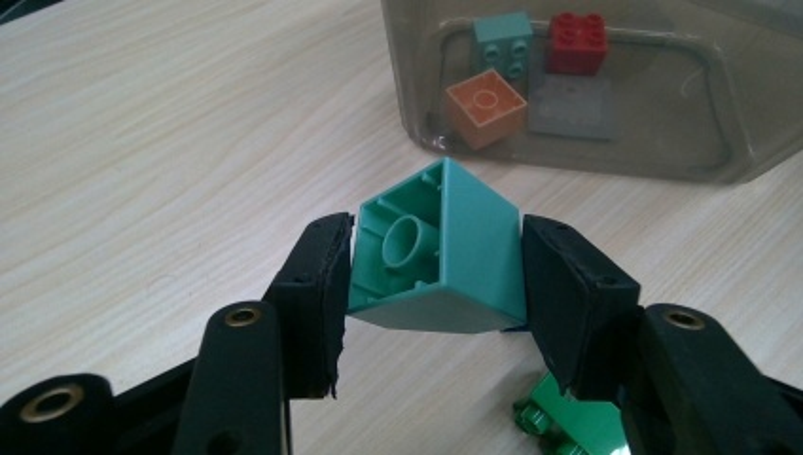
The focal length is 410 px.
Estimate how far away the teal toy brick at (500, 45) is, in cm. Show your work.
Real span: about 3.4 cm
Edges: (475, 44), (532, 47)
Span in pixels = sqrt((532 - 475)^2 + (47 - 44)^2) = 57 px
Depth = focal length * real span / span in pixels = 410 * 3.4 / 57 = 24.5 cm
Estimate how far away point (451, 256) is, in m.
0.084
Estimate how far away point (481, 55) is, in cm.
24.7
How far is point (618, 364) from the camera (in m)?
0.074
